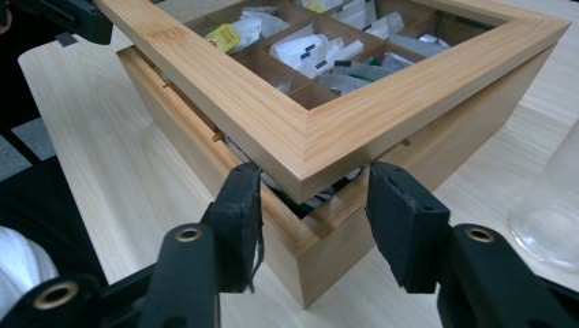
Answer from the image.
[request] For this image, determine the depth of the spot at column 430, row 275.
(A) 73 millimeters
(B) 150 millimeters
(C) 36 millimeters
[reply] A
[request] Measure the spot at column 176, row 164 to the spot at column 62, row 77, straight line.
(A) 241 millimeters
(B) 1143 millimeters
(C) 525 millimeters
(D) 111 millimeters
[reply] A
[request] Can you tell how far the spot at column 542, row 152 is from the camera?
(A) 112 millimeters
(B) 230 millimeters
[reply] B
[request] Could you estimate how much farther the spot at column 62, row 77 is from the camera than the spot at column 541, row 101?
(A) 202 millimeters
(B) 96 millimeters
(C) 424 millimeters
(D) 46 millimeters
[reply] B
